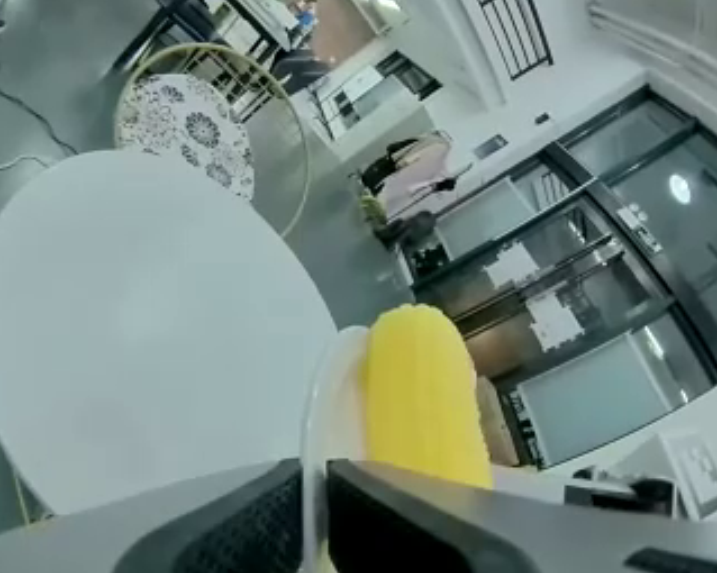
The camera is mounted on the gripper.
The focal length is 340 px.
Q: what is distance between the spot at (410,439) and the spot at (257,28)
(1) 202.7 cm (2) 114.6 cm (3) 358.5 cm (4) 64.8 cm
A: (1)
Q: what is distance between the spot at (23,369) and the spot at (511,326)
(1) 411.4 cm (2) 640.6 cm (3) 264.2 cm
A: (1)
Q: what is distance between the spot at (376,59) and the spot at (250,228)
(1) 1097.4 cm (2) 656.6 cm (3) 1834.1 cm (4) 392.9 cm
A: (2)
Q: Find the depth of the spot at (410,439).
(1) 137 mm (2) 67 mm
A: (1)
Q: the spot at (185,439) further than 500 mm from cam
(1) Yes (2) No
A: (2)
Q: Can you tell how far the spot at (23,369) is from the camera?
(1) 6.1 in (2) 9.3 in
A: (1)
